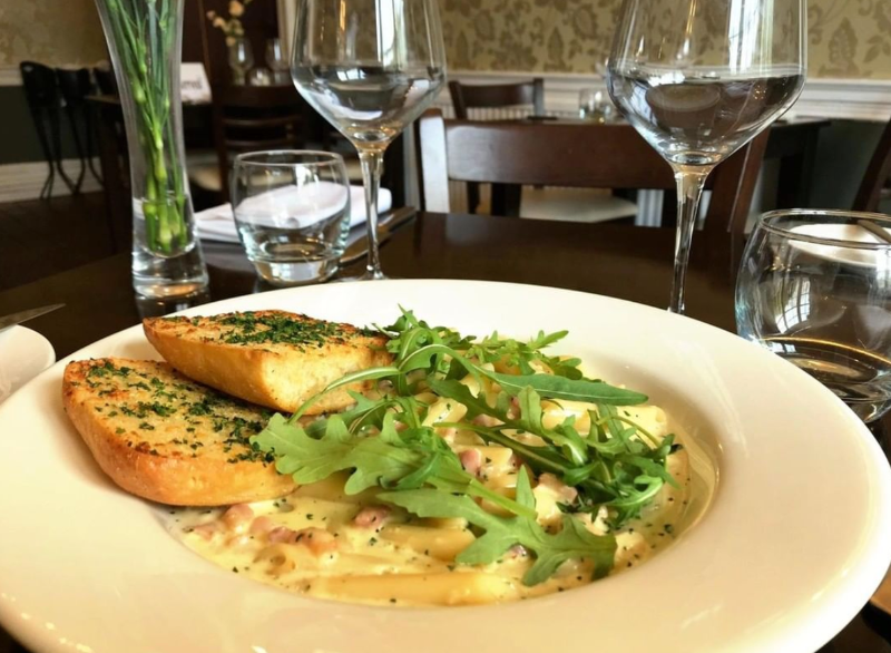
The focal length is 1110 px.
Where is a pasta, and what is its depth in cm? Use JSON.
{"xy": [415, 545], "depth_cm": 43.3}
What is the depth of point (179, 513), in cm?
44.3
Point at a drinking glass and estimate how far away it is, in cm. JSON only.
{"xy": [292, 213], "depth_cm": 70.8}
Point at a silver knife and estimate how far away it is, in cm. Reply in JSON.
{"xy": [382, 234], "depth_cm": 80.0}
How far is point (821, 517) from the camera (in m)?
0.405
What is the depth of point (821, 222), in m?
0.588
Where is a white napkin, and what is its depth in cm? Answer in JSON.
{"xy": [289, 208], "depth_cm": 70.9}
